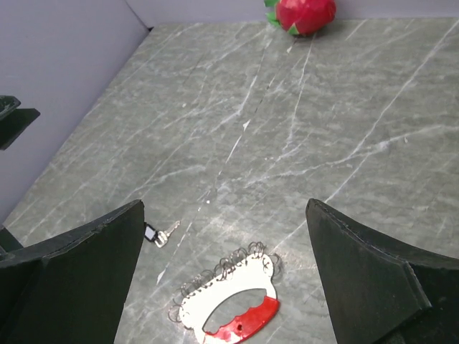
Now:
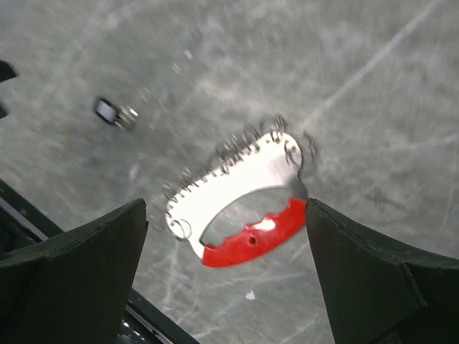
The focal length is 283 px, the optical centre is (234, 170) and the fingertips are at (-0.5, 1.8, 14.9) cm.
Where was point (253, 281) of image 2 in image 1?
out of view
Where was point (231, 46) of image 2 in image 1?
[234, 200]
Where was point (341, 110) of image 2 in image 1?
[296, 241]
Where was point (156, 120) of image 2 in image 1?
[182, 240]
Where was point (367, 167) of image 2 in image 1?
[312, 277]
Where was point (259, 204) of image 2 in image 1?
[245, 301]
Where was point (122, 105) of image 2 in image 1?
[161, 230]
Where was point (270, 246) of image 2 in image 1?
[251, 332]
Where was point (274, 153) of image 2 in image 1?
[256, 265]
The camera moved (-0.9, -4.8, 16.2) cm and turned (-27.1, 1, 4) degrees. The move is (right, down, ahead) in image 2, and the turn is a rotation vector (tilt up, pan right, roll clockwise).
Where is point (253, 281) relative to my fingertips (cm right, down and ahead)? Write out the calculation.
In image 1: out of view, so can't triangulate
Estimated depth ≈ 25.6 cm
Right of the camera = (x − centre x) × depth / focal length = (253 − 234) × 25.6 / 283 = 1.7 cm
Down from the camera = (y − centre y) × depth / focal length = (281 − 170) × 25.6 / 283 = 10.0 cm
From the fingertips = (right, down, depth) − fingertips = (1.7, 10.0, 25.6) − (-0.5, 1.8, 14.9) = (2.2, 8.2, 10.7) cm
Between the fingers? no
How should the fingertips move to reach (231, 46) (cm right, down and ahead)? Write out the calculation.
In image 1: (234, 200)
Lens distortion: small
Corrected for the turn = (234, 200) rotated by (27.1, -1, -4) degrees = (226, 61)
Disparity in y = 61 − 46 = 15 px
Pixels from centre = 61 − 170 = -109 px
Depth = (focal length × move down − pixels from centre × move ahead) / disparity = (283 × (-4.8) − (-109) × 16.2) / 15 = (-1358.4 − (-1765.8)) / 15 = 407.4 / 15 = 27.2 cm
Right of the camera = (x − centre x) × depth / focal length = (231 − 234) × 27.2 / 283 = -0.3 cm
Down from the camera = (y − centre y) × depth / focal length = (46 − 170) × 27.2 / 283 = -11.9 cm
From the fingertips = (right, down, depth) − fingertips = (-0.3, -11.9, 27.2) − (-0.5, 1.8, 14.9) = (0.2, -13.7, 12.3) cm
Between the fingers? no
